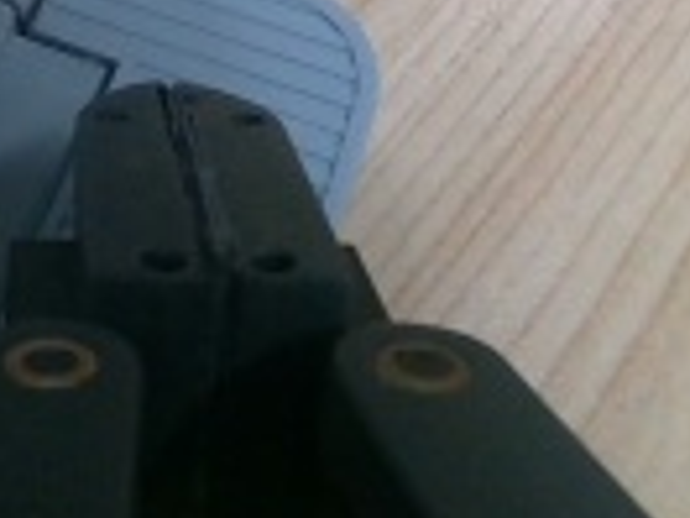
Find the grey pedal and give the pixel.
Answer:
(227, 28)

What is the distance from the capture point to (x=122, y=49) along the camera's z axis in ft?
0.38

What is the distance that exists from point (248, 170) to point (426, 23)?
0.05 metres

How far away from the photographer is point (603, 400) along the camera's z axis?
4.92 inches

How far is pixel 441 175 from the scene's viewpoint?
0.13 m

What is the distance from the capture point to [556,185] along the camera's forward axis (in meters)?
0.13

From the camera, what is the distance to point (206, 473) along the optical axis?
0.08m

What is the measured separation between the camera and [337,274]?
79mm

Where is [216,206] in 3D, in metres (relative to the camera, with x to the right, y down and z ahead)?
(-0.009, -0.004, 0.084)

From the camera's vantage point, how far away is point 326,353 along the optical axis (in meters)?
0.08

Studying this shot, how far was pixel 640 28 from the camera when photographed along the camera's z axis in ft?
0.46

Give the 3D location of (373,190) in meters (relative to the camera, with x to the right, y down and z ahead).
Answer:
(0.003, -0.008, 0.129)

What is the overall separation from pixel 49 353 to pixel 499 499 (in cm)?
2.7
